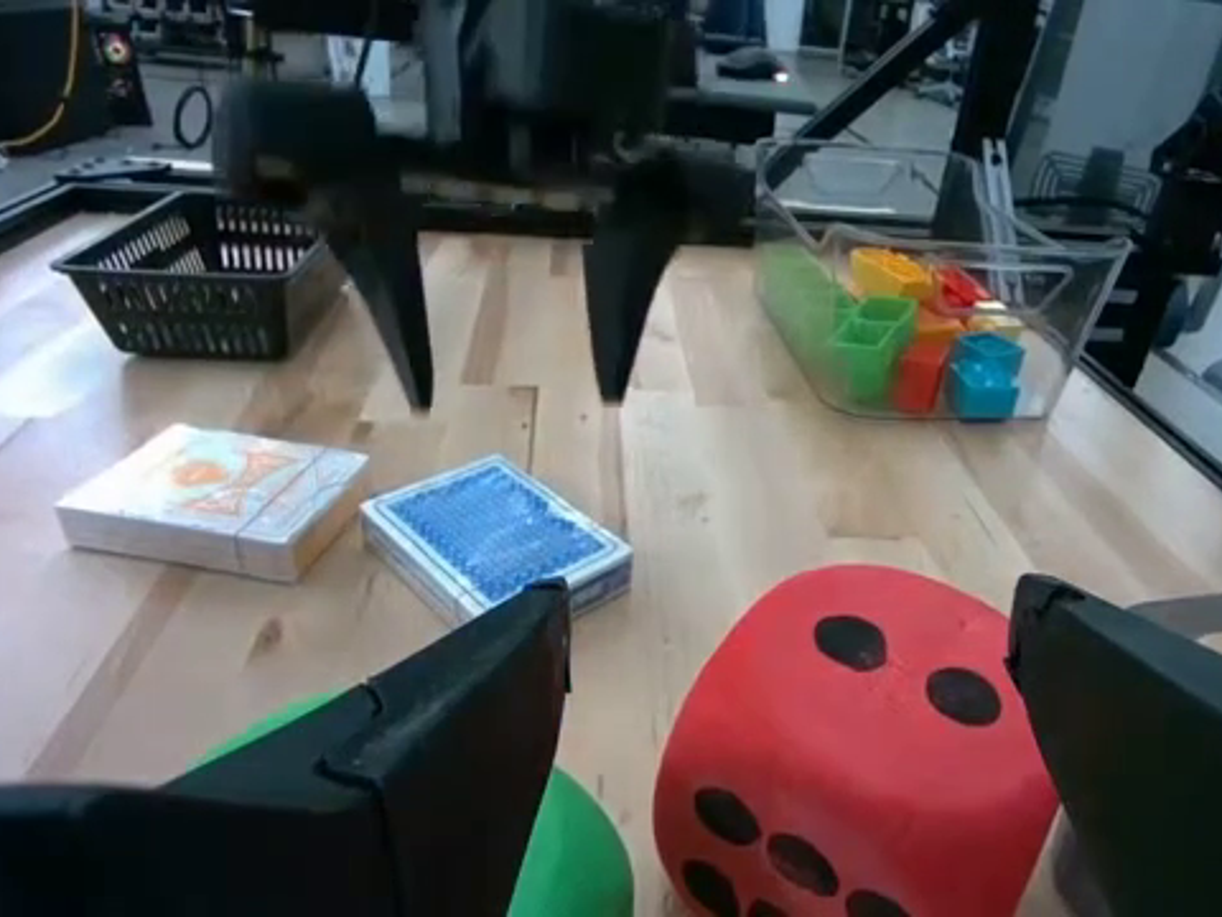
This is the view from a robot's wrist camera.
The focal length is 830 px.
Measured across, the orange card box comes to 97 mm.
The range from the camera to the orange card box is 317 mm.
